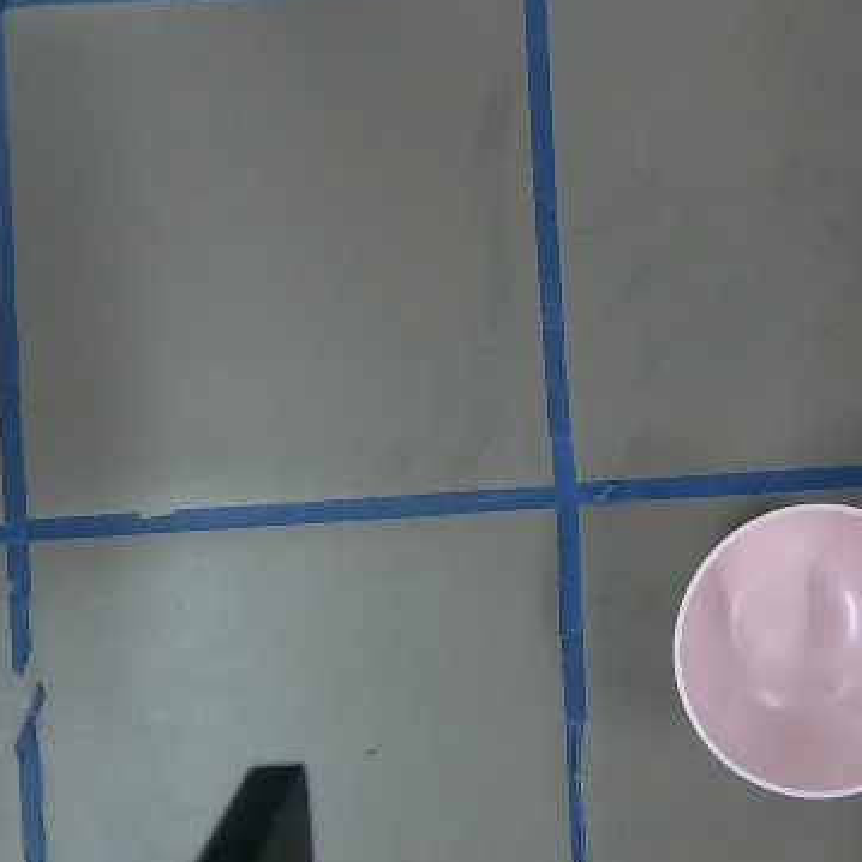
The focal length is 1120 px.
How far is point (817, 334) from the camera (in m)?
0.509
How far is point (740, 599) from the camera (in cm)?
50.6
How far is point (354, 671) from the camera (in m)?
0.501
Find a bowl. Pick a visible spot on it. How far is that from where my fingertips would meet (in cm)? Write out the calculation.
Where the fingertips would meet: at (642, 784), depth ≈ 16.0 cm
Bowl: at (819, 642), depth ≈ 50.8 cm
Ahead = object depth - fingertip depth = 50.8 - 16.0 = 34.8 cm
Right of the fingertips ≈ 10.7 cm
Down from the fingertips ≈ 6.0 cm
Total distance = √(ahead² + right² + down²) = √(34.8² + 10.7² + 6.0²) = 36.9 cm
